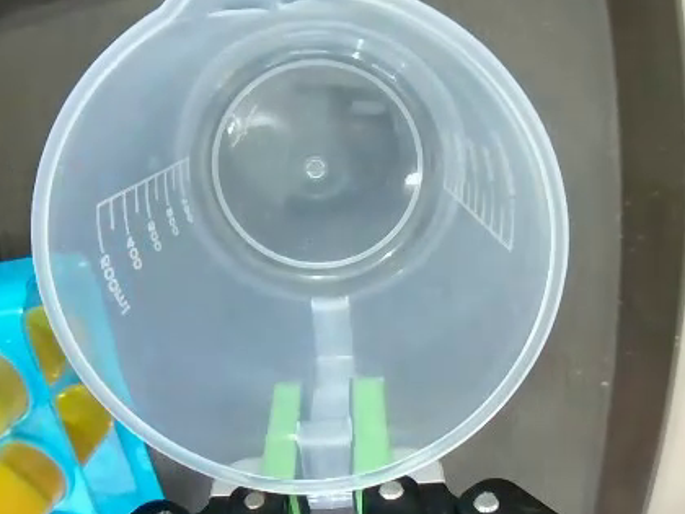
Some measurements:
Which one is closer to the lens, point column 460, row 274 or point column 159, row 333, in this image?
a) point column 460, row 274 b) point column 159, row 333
b) point column 159, row 333
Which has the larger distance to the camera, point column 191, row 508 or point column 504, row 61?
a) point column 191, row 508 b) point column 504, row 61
a) point column 191, row 508
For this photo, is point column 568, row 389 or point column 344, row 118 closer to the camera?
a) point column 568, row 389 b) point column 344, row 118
b) point column 344, row 118
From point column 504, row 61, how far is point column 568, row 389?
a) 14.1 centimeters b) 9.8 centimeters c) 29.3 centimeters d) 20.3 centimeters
a) 14.1 centimeters
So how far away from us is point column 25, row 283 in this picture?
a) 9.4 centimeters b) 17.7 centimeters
b) 17.7 centimeters
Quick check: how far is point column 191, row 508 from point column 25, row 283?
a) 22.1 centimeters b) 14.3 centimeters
b) 14.3 centimeters
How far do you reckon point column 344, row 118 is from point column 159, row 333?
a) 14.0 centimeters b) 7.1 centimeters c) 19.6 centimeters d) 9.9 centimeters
d) 9.9 centimeters
